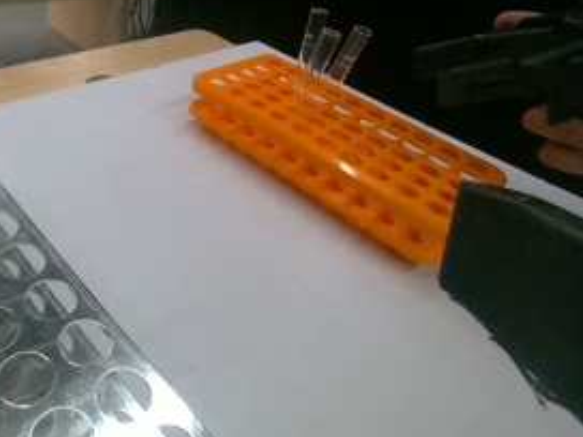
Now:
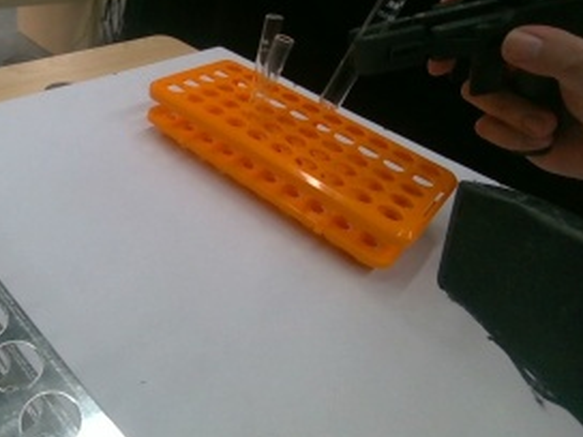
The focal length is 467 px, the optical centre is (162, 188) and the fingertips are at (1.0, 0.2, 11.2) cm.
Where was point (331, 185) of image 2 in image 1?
[376, 179]
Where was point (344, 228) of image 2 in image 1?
[388, 223]
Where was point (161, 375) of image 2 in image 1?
[211, 361]
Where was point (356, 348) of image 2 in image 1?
[401, 343]
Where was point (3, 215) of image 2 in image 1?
[55, 202]
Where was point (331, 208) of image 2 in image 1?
[375, 203]
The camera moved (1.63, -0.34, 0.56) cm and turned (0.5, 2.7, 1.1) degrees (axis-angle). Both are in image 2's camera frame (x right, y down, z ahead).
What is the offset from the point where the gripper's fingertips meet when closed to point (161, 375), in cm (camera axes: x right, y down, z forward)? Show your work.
Same point in image 1: (211, 361)
Lens distortion: small
Without the rotation = (211, 361) rotated by (-0.5, -2.7, -1.1) degrees = (192, 364)
Disparity in x = 192 - 161 = 31 px
Pixels from centre = 192 - 162 = 30 px
Depth = (focal length * move right - pixels from centre * move ahead) / disparity = (467 * 1.63 - 30 * 0.56) / 31 = (761.21 - 16.8) / 31 = 744.41 / 31 = 24.0 cm
Right of the camera = (x - centre x) * depth / focal length = (161 - 162) * 24.0 / 467 = -0.1 cm
Down from the camera = (y - centre y) * depth / focal length = (375 - 188) * 24.0 / 467 = 9.6 cm
From the fingertips = (right, down, depth) - fingertips = (-0.1, 9.6, 24.0) - (1.0, 0.2, 11.2) = (-1.1, 9.4, 12.8) cm
If I closed now, would that point be between the fingertips? no
